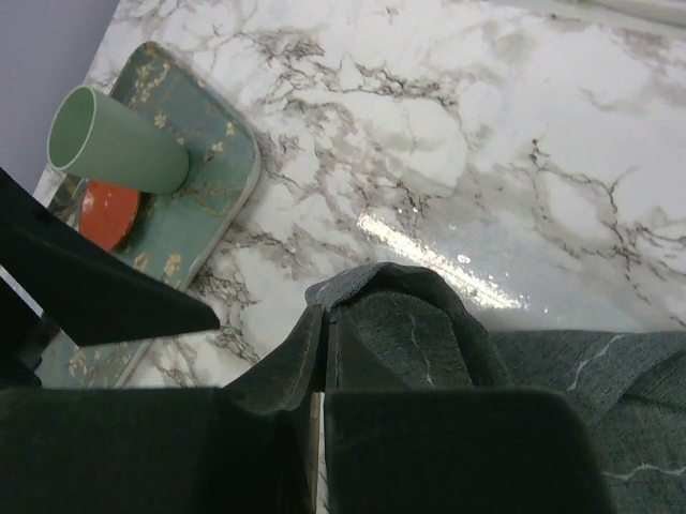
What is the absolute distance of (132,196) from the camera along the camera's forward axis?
452mm

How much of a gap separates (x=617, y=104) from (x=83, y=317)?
0.301 m

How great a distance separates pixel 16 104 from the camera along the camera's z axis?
2.008 feet

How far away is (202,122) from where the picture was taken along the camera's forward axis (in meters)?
0.438

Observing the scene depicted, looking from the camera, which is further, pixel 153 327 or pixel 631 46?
pixel 631 46

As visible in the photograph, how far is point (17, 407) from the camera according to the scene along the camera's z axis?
3.4 centimetres

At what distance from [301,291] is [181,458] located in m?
0.307

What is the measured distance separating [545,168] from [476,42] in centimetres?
10.9

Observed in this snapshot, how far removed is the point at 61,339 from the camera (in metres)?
0.517

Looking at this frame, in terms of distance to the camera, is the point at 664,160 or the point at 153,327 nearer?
the point at 153,327

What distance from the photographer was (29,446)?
3.2 cm

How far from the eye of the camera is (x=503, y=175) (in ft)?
0.877

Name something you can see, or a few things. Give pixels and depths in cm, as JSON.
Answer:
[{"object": "green cup", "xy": [115, 145], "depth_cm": 35.8}, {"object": "orange dish", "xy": [106, 212], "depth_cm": 47.7}]

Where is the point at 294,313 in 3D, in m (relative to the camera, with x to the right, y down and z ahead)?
(-0.041, 0.043, 0.337)

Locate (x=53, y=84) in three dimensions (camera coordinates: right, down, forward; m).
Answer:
(-0.442, -0.265, 0.628)

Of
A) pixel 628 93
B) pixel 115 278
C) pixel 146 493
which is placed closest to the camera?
pixel 146 493

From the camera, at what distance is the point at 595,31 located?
252 mm

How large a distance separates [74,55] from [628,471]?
81.1 cm
